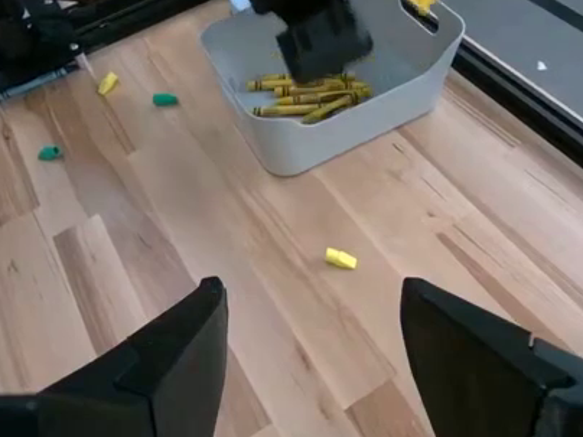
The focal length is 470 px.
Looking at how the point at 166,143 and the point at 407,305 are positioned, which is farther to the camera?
the point at 166,143

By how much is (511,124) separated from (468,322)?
1.288 feet

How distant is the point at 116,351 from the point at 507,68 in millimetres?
455

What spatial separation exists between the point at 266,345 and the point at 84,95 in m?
0.337

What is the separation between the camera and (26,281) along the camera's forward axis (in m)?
0.375

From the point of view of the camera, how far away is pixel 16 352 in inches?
13.52

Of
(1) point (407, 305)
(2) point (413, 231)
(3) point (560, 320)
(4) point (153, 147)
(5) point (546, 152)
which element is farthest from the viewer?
(4) point (153, 147)

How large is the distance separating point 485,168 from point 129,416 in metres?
0.398

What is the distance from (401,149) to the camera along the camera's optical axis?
41.7cm

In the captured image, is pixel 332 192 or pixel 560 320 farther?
pixel 332 192

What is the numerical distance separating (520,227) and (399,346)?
0.138 m

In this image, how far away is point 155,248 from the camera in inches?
15.05

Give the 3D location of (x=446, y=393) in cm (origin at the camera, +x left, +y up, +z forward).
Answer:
(-2.8, -3.1, 8.4)

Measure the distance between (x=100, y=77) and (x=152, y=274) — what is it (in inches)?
10.14

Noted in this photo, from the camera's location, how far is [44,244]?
392 mm

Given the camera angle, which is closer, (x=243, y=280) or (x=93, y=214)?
(x=243, y=280)

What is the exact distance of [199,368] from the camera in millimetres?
76

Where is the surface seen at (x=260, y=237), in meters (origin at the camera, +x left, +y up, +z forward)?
(0.025, -0.015, 0.380)

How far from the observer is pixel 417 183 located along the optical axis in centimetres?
39.6

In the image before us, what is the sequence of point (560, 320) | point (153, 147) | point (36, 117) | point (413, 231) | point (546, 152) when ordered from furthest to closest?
point (36, 117), point (153, 147), point (546, 152), point (413, 231), point (560, 320)

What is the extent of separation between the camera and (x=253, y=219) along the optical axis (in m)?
0.389

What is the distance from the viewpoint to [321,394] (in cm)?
31.2

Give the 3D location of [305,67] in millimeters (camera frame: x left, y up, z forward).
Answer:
(-8, 96, 298)
